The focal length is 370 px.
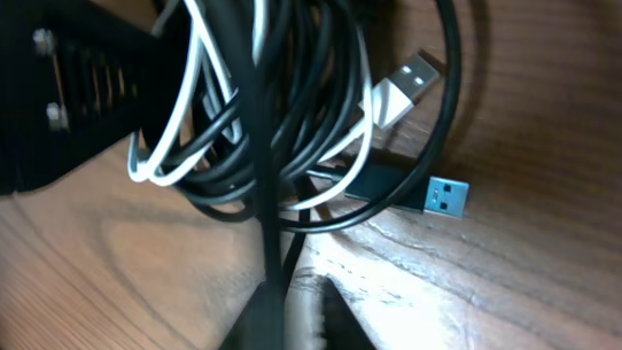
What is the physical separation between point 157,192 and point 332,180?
10.0 cm

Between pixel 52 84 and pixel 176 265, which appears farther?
pixel 176 265

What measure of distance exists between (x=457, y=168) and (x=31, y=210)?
10.57 inches

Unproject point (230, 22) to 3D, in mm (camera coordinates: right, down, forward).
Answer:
(-22, -41, 100)

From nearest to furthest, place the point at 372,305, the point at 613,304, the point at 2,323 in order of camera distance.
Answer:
the point at 613,304 → the point at 372,305 → the point at 2,323

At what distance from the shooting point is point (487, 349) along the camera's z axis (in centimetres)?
13.1

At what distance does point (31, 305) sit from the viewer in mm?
255

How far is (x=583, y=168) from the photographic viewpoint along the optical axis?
11.5cm

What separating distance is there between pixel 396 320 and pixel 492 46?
0.102 metres

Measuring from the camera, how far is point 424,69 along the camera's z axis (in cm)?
12.9

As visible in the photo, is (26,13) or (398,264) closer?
(26,13)

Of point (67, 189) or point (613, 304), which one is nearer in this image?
point (613, 304)

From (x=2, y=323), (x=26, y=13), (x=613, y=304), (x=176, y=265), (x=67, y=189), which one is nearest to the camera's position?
(x=26, y=13)

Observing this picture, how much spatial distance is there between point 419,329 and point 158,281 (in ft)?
0.441

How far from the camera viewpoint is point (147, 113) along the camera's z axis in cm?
13.4

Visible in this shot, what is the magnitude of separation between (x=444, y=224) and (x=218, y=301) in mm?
112

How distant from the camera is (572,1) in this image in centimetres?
11.2

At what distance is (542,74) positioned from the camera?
117mm

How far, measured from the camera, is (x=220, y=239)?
6.87 inches

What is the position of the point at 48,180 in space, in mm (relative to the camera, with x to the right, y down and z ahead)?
(-75, 2, 101)

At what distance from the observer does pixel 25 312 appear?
0.260 meters

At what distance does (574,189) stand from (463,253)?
38mm

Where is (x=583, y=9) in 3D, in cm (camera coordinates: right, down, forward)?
(7.8, -4.7, 11.1)
